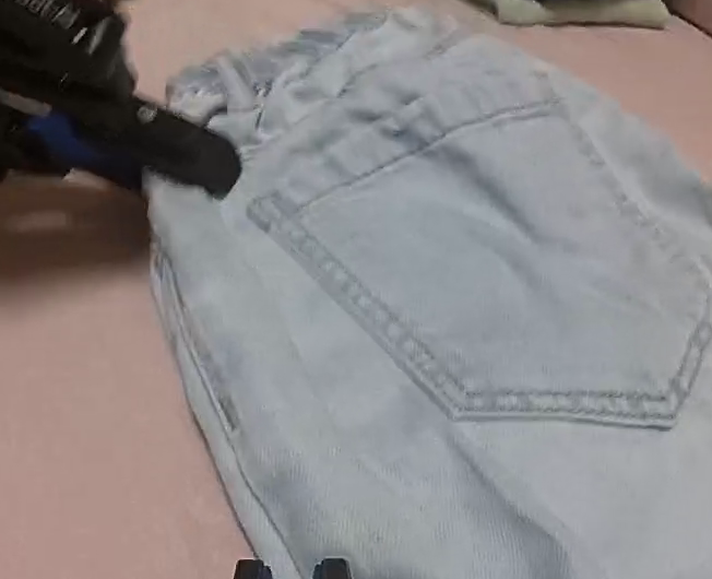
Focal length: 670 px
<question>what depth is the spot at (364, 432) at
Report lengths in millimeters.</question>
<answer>~145 millimeters</answer>
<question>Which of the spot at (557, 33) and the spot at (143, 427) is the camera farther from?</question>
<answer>the spot at (557, 33)</answer>
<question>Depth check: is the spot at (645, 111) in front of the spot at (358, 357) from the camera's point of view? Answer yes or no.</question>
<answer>no</answer>
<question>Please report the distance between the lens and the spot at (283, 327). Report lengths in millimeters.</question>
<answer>~164 millimeters</answer>
